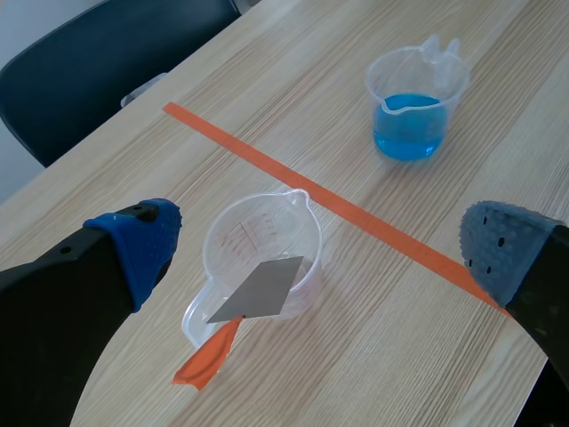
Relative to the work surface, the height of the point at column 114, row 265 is 9.5 inches.
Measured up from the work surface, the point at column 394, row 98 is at 1.3 inches.
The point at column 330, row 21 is 0.0 inches above the work surface.
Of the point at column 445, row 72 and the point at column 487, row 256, the point at column 445, row 72 is lower.
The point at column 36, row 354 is 9.9 inches above the work surface.
